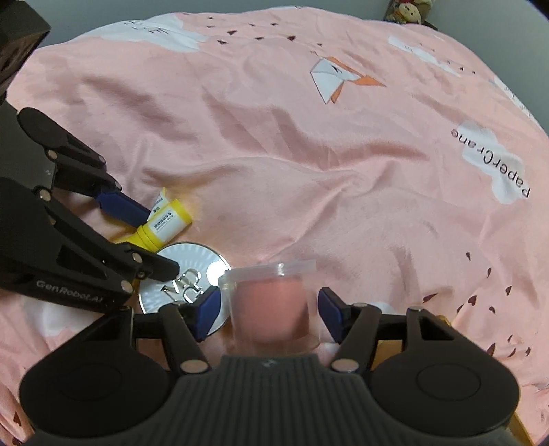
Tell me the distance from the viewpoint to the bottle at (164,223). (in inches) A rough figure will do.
7 in or so.
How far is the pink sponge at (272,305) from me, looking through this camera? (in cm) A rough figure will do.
Roughly 14 cm.
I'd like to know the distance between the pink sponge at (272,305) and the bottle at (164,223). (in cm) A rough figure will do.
Straight line: 10 cm.
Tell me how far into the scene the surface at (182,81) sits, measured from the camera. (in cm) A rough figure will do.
About 19 cm from the camera.
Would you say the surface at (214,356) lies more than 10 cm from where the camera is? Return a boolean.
true
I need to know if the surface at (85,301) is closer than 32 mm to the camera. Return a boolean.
false
